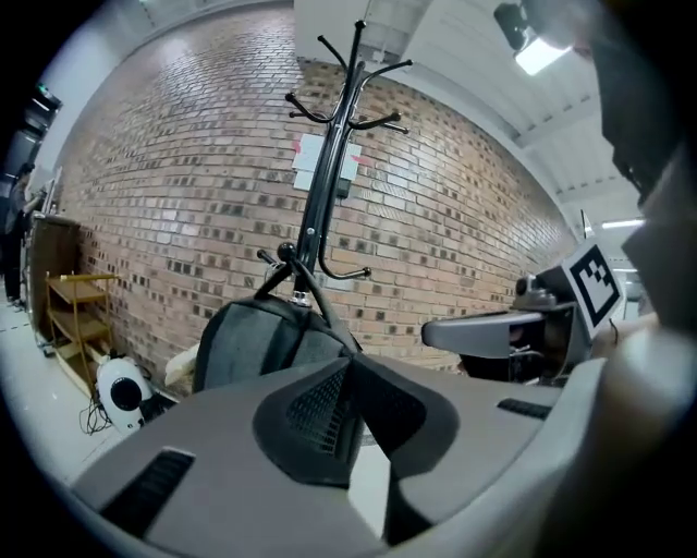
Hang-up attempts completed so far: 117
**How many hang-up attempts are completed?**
117 hang-up attempts have been completed.

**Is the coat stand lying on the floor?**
No, the coat stand is upright.

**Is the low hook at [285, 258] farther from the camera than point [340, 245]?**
nope

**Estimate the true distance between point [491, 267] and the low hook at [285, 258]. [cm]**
124.1 centimetres

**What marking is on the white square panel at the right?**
It has a black-and-white square fiducial-style marker on it.

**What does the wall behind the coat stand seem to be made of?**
It seems to be made of bricks.

